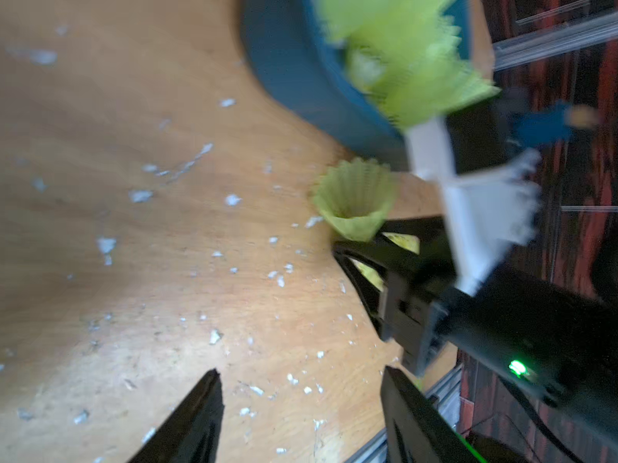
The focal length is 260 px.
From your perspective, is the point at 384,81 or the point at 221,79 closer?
the point at 221,79

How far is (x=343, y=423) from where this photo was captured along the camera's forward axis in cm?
28.0

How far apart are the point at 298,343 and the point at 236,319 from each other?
0.228 ft

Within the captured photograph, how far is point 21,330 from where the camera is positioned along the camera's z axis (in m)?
0.094

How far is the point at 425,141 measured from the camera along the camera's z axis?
134mm

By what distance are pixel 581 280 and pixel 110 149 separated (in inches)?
31.80

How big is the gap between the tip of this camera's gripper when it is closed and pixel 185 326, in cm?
8.0

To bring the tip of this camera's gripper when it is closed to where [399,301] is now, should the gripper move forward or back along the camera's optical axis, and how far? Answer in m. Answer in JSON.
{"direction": "forward", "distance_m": 0.067}

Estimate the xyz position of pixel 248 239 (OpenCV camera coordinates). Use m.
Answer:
(-0.040, 0.005, 0.168)

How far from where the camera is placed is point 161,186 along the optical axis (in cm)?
12.7

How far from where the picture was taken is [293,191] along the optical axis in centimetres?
19.5

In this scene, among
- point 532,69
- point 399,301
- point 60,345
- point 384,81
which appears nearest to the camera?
point 60,345

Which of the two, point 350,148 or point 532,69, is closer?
point 350,148

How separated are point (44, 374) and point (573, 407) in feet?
0.758

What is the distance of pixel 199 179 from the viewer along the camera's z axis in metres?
0.141

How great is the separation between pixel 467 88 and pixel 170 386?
0.978 feet

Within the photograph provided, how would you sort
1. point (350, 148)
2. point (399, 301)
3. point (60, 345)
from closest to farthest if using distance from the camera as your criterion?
point (60, 345)
point (399, 301)
point (350, 148)

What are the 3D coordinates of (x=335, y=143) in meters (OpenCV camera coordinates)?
(0.022, -0.072, 0.227)

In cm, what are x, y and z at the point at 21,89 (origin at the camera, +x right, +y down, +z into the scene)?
(-10.5, -4.9, 8.9)

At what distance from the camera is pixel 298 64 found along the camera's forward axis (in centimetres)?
13.0

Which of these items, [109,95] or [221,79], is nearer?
[109,95]

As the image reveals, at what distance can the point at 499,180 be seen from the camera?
0.400 ft

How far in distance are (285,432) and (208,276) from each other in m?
0.149

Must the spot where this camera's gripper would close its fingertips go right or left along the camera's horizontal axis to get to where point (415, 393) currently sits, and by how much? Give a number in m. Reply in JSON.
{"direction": "right", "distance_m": 0.036}

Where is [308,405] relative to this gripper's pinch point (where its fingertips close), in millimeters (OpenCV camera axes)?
(4, 94, 136)

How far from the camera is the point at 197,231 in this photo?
0.143 metres
